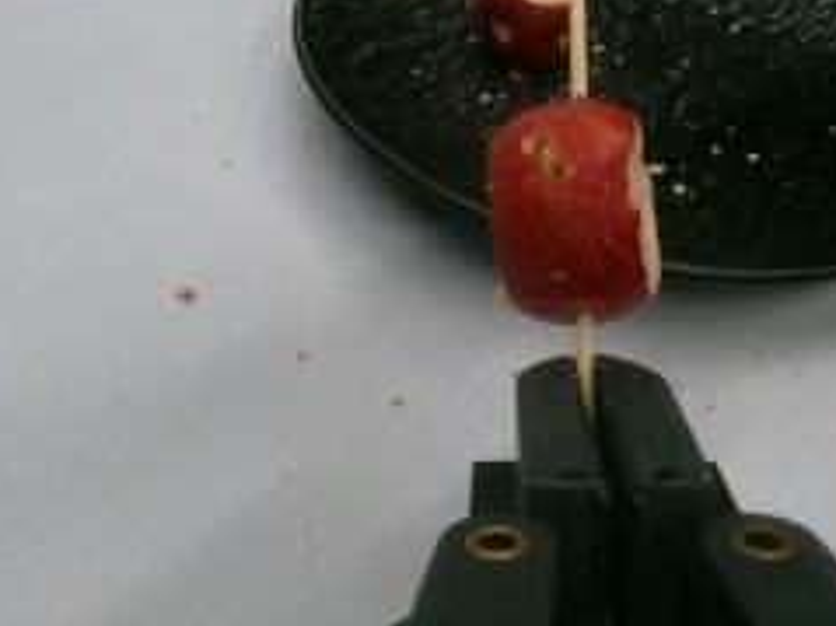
the red fruit chunk at <575, 246> width, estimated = 19 mm
larger camera distance the black plate or the red fruit chunk at <575, 246> = The black plate
